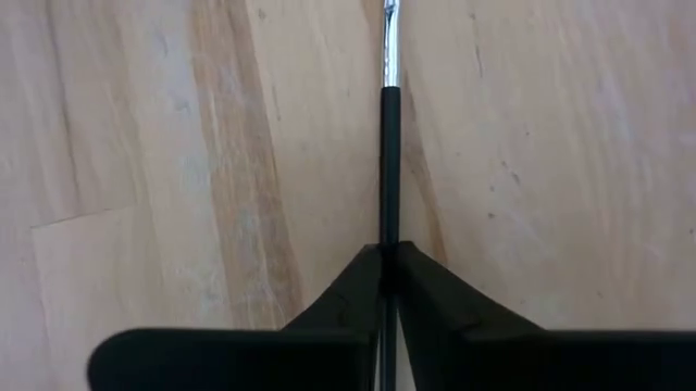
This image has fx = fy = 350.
**Question:** distance from camera to the point at 617,301 (inches)?
**Answer:** 3.3 inches

**Question:** Depth to the point at 62,199, please. In inches, please.
**Answer:** 3.7 inches

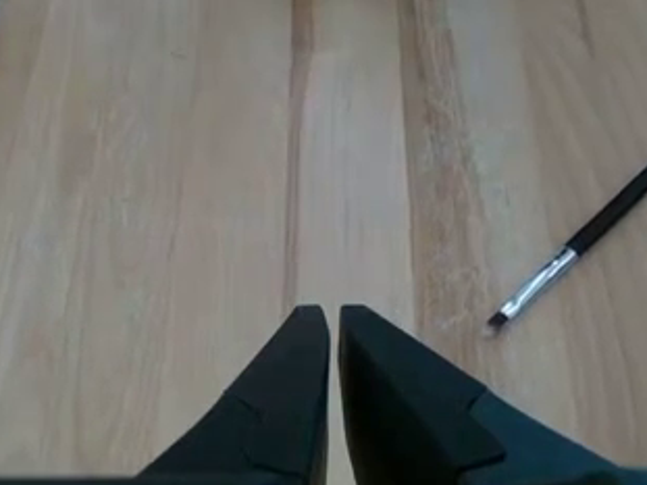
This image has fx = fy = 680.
**Question:** distance from camera to the point at 477,386 (inches)?
**Answer:** 3.1 inches

**Question:** Depth to the point at 69,448, please. In inches, please.
**Answer:** 9.5 inches

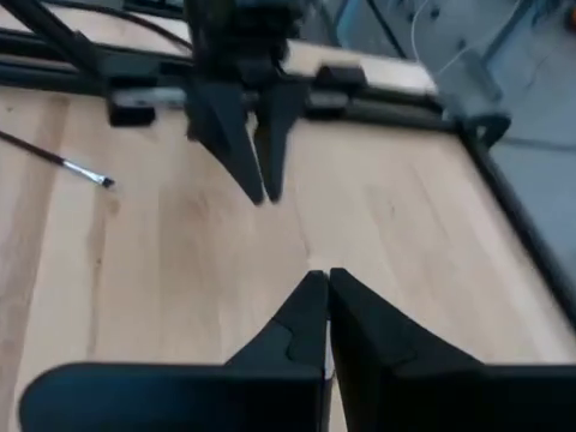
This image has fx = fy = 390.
**Question:** distance from camera to the point at 333,162 (inches)?
**Answer:** 19.4 inches

**Question:** Depth to the point at 238,249, please. In inches, please.
**Answer:** 14.9 inches

